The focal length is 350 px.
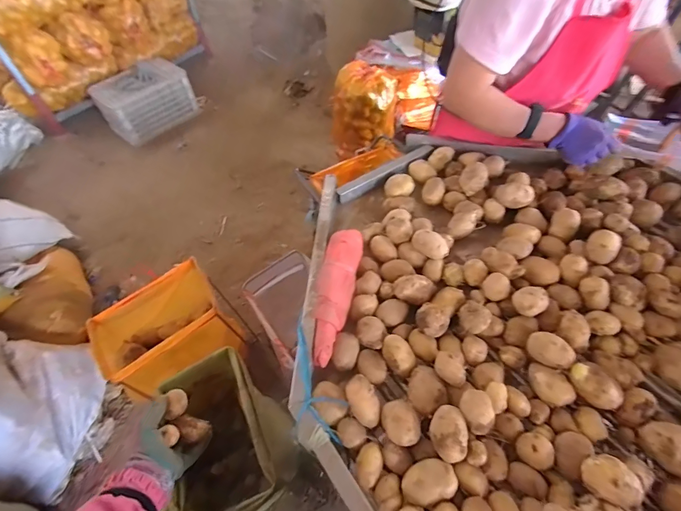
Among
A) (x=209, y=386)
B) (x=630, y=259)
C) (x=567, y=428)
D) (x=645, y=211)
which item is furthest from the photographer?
(x=209, y=386)

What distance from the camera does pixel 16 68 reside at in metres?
2.015

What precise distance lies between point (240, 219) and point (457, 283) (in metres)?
1.442

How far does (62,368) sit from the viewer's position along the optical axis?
121.2 centimetres

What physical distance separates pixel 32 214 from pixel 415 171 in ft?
6.046

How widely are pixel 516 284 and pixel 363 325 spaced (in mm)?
334

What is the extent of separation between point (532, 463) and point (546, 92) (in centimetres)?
72.0

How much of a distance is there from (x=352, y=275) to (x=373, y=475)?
0.343m

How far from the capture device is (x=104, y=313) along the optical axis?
922 millimetres

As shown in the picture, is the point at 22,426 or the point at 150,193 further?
the point at 150,193

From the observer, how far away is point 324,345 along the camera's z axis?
0.597m

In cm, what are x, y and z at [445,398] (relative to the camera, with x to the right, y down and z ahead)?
(16.7, 22.8, 56.1)

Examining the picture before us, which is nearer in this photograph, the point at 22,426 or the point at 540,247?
the point at 540,247

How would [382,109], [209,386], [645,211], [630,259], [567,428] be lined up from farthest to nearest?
[382,109]
[209,386]
[645,211]
[630,259]
[567,428]

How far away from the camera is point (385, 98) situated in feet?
5.015

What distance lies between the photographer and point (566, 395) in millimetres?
546

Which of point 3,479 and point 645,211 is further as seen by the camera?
point 3,479

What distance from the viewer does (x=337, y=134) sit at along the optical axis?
168.0 centimetres

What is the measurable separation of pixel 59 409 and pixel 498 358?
140.7cm

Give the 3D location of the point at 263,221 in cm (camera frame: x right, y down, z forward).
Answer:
(-42.5, -18.6, 194.5)

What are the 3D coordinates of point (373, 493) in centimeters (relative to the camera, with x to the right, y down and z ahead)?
(4.7, 34.0, 50.3)

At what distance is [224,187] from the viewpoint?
2049mm

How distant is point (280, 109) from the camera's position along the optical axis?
2573 mm
